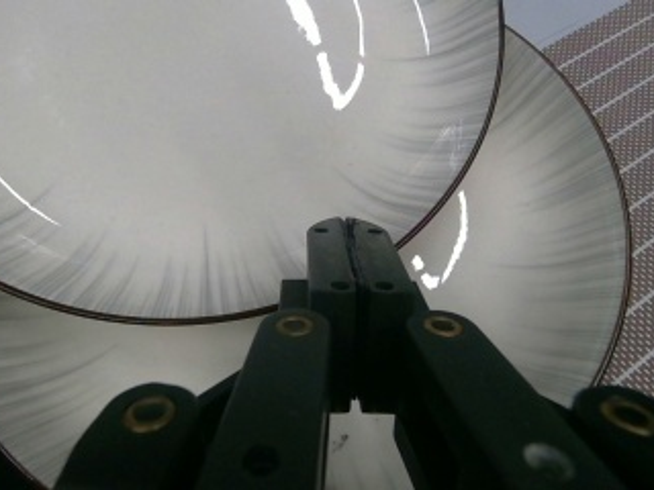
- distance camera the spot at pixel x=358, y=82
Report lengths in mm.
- ~175 mm
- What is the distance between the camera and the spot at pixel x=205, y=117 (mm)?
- ~173 mm
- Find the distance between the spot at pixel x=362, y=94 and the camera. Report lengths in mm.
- ~174 mm
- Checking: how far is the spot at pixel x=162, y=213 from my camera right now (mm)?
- ~160 mm
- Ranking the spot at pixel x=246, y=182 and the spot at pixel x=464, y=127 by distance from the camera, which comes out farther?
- the spot at pixel x=246, y=182
